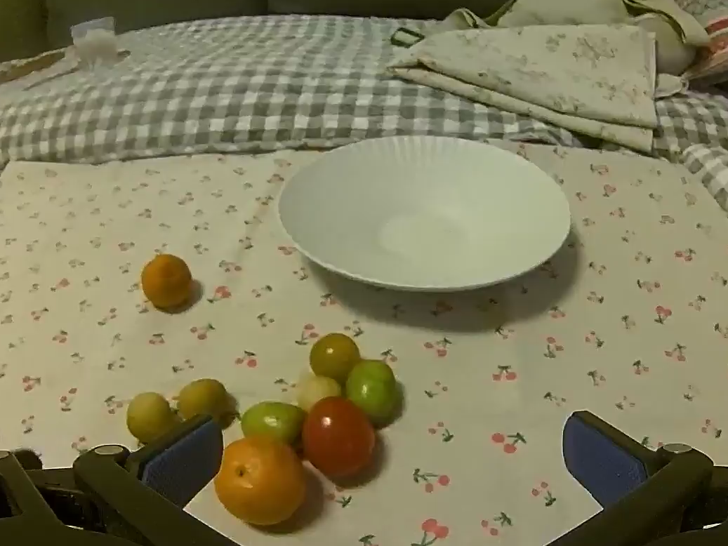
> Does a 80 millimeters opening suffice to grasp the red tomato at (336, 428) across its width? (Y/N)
Y
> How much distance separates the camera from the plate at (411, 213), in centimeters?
42.8 centimeters
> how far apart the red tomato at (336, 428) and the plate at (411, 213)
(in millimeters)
234 millimeters
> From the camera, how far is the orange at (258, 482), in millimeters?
212 millimeters
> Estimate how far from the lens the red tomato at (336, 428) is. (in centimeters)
23.6 centimeters
